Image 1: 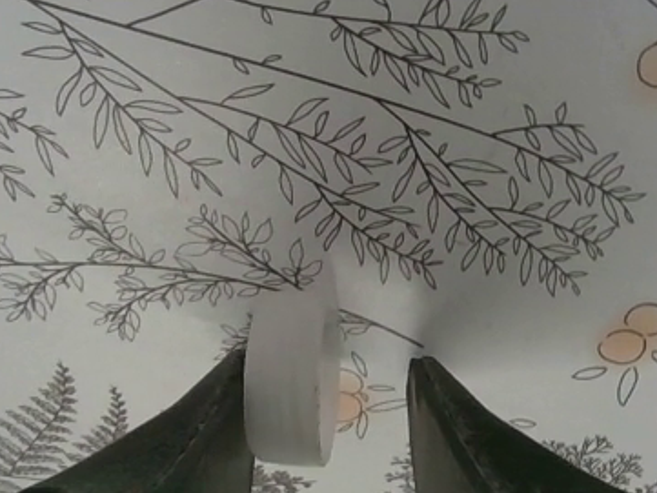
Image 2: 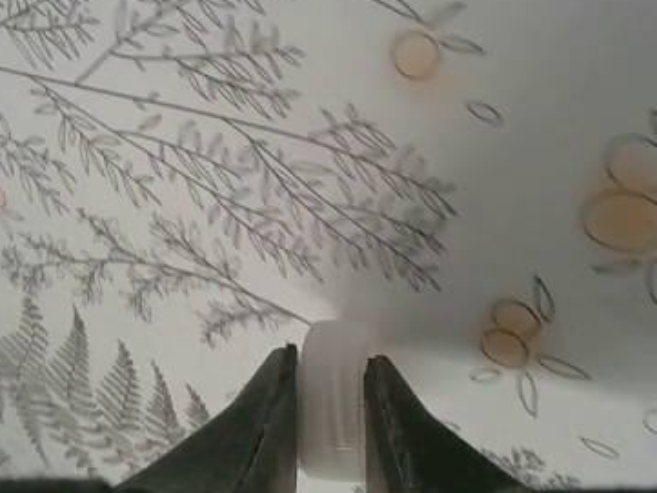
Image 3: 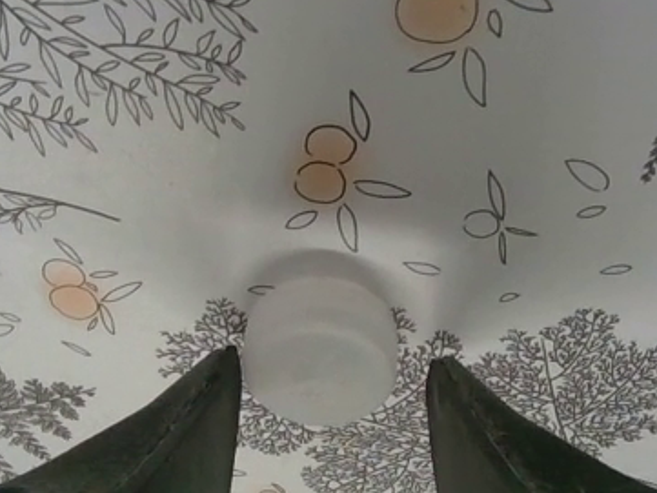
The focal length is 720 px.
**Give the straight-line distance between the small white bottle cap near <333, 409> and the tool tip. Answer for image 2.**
10 millimeters

